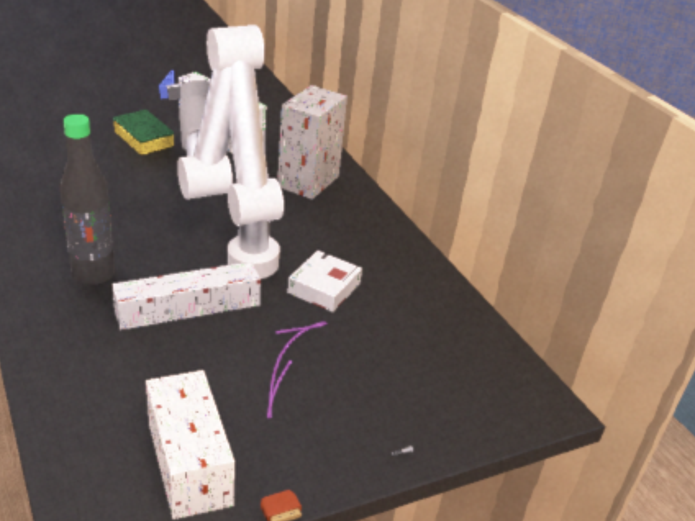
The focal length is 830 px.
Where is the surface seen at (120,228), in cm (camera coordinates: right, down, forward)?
(-34.0, -4.8, 122.7)

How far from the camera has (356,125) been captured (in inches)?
63.17

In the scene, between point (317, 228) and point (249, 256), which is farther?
point (317, 228)

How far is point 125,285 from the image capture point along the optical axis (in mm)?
1045

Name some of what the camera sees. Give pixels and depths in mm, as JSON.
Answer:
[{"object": "sponge", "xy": [143, 131], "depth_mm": 1417}, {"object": "box", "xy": [186, 295], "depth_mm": 1053}, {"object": "plug", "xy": [281, 507], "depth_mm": 835}]

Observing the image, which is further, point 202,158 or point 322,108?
point 322,108

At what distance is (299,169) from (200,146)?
0.258m

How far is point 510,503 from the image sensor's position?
135.8 cm

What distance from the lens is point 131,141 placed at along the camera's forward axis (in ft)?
4.653

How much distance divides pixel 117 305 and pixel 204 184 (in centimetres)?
19.8

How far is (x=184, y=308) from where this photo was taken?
1064mm

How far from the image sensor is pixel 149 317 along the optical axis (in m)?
1.050

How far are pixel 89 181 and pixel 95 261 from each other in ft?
0.392

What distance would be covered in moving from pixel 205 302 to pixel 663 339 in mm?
559

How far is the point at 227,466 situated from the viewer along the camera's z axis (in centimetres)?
80.2

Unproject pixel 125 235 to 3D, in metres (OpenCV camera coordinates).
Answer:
(-0.329, -0.038, 1.214)

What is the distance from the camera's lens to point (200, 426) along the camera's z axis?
0.833m

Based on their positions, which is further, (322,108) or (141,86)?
(141,86)
